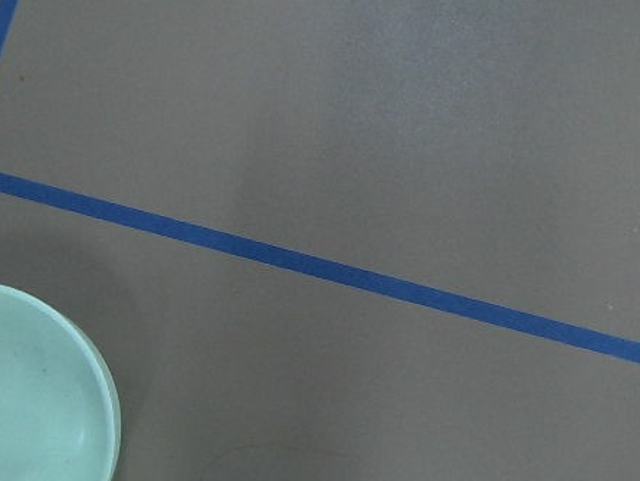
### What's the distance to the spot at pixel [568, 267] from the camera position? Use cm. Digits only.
33.9

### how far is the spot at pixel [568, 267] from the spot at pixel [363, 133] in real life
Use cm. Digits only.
12.7

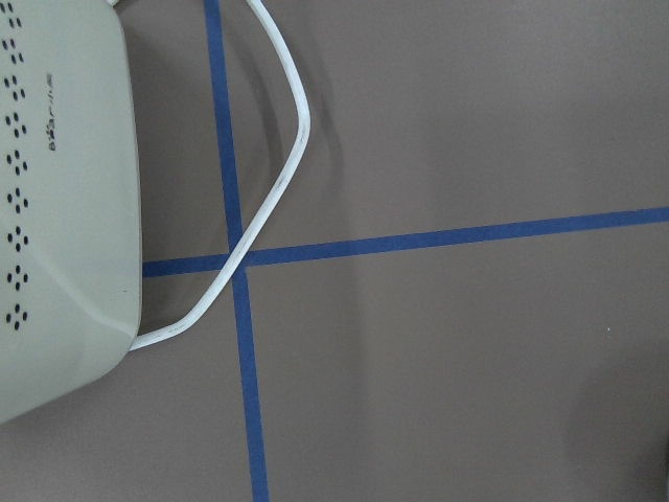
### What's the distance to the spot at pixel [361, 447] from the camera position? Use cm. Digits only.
31.5

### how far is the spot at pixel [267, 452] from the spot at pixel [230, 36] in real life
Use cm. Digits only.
27.6

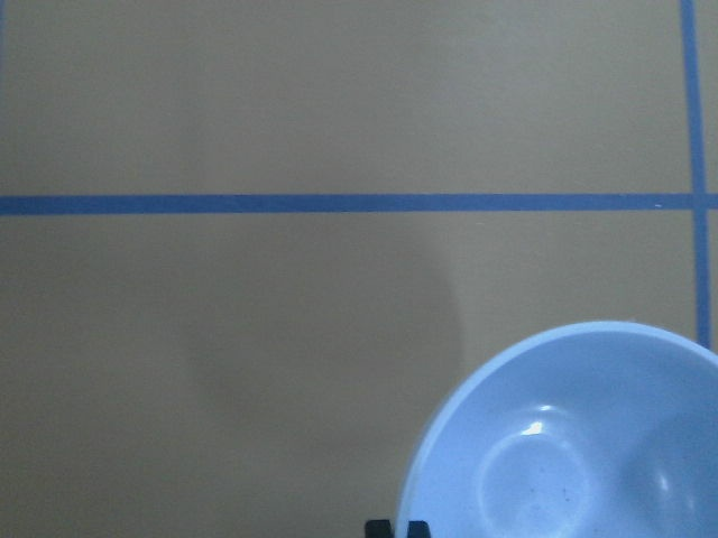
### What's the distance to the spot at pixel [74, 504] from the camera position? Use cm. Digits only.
25.6

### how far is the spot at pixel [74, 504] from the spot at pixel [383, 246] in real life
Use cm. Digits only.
20.3

